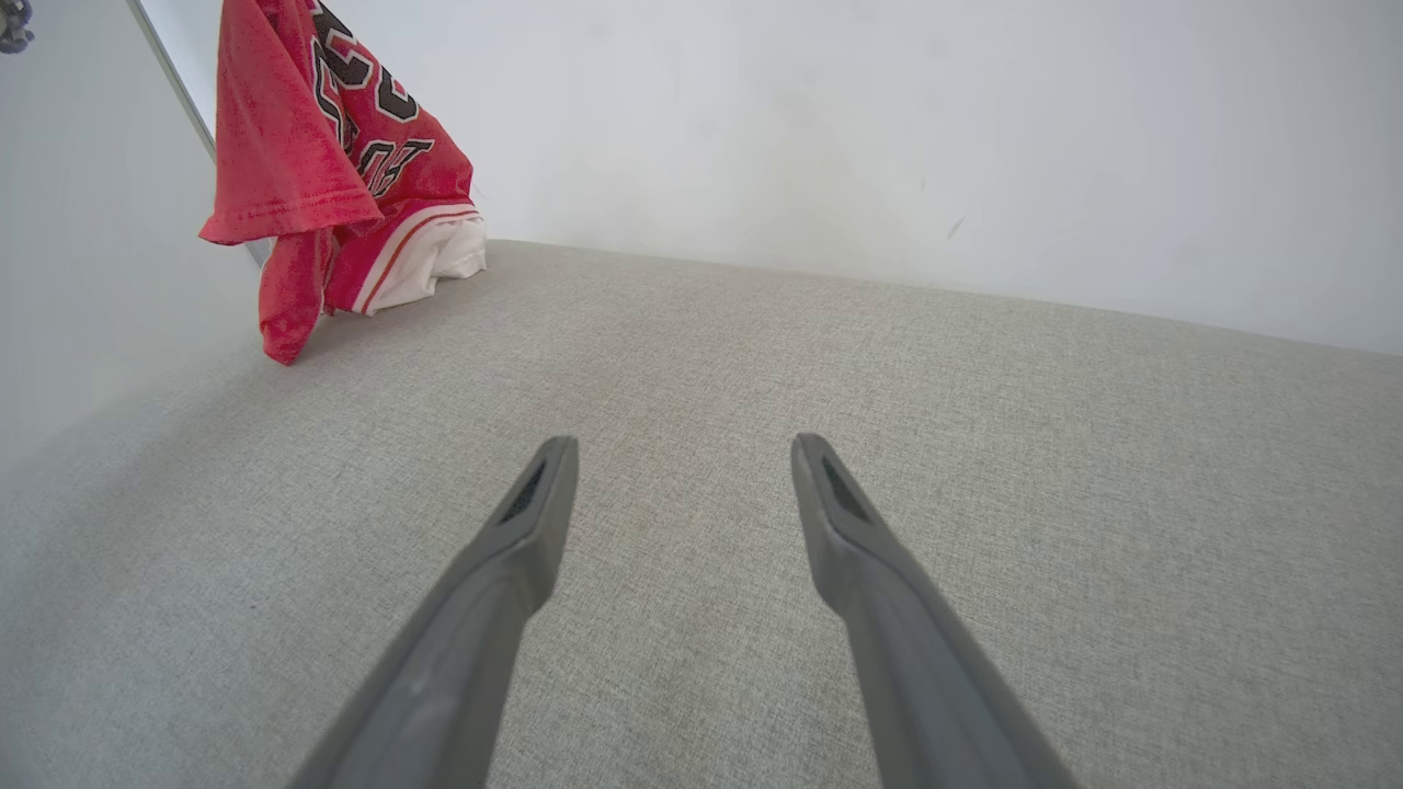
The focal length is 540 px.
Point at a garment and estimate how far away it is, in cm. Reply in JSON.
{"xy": [330, 144], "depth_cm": 30.1}
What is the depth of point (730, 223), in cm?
56.5
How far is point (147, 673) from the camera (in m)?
0.211
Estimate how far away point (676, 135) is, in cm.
53.3
